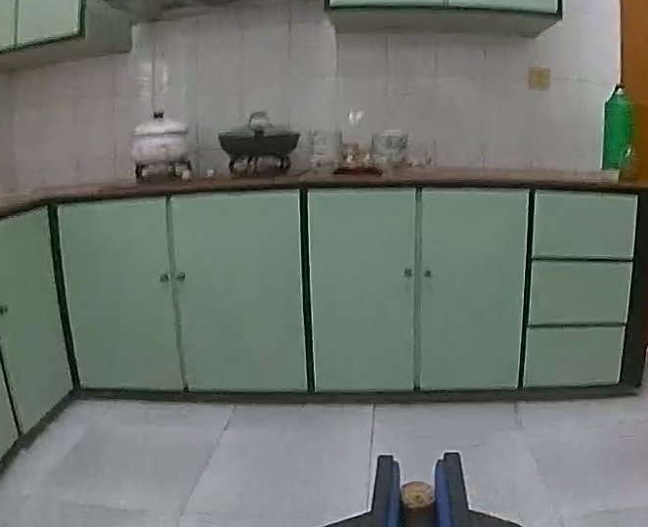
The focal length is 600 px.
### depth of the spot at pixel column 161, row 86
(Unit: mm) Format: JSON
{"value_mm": 2406}

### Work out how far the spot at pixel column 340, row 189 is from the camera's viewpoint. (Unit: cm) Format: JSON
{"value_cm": 189.0}

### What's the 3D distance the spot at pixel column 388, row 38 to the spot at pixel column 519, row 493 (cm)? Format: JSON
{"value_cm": 174.2}

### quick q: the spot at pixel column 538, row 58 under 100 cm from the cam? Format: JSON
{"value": false}

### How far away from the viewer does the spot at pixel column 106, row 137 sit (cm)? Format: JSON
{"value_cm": 247.5}

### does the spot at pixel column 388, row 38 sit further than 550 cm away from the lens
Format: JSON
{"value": false}

